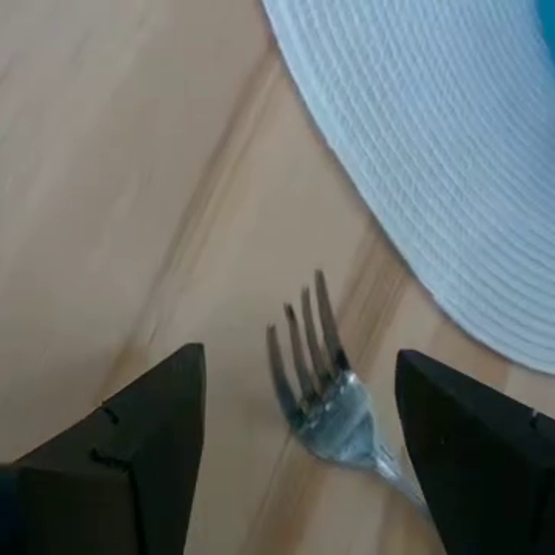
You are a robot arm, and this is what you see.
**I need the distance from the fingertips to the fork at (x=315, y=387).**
4.6 cm

